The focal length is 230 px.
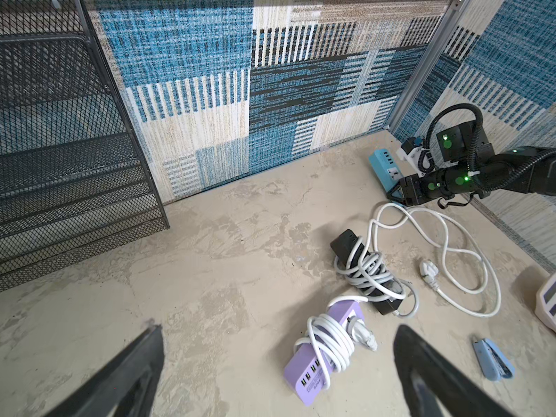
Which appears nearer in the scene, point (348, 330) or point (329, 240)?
point (348, 330)

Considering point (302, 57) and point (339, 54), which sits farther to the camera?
point (339, 54)

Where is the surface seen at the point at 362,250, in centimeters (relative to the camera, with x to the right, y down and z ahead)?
(16.6, 7.8, 46.3)

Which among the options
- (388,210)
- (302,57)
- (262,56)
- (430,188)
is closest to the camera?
(262,56)

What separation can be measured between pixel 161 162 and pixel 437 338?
2.004ft

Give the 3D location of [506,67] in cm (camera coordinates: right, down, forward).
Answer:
(53.8, -31.1, 53.6)

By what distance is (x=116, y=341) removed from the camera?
1.243 feet

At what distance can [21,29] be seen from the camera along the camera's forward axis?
218mm

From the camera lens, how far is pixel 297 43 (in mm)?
437

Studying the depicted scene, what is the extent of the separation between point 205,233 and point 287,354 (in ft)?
0.88

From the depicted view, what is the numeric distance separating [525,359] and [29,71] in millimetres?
858

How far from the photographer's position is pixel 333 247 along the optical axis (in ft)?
1.57

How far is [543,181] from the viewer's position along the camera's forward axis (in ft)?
1.12

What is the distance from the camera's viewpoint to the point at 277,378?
379 mm

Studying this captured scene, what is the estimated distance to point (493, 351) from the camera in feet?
1.39

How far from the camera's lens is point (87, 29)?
0.24 metres

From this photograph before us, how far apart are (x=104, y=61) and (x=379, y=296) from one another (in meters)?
0.50

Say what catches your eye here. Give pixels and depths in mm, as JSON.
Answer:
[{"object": "blue power strip", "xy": [382, 170], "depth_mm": 648}, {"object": "purple power strip", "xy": [304, 375], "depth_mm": 336}]
